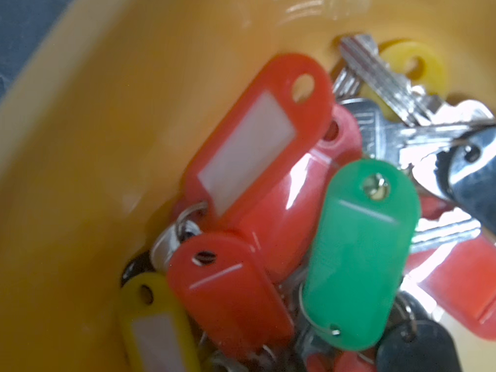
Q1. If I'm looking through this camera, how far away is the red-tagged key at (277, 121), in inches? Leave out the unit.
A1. 3.1

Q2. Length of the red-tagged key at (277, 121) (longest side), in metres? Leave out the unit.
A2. 0.042

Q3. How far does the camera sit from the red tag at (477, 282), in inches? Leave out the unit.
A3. 3.5

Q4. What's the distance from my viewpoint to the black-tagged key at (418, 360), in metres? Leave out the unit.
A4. 0.090

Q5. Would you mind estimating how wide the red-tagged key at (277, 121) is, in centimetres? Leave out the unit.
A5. 2.1

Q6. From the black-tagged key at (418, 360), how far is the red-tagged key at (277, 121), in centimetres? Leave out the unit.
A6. 7.1

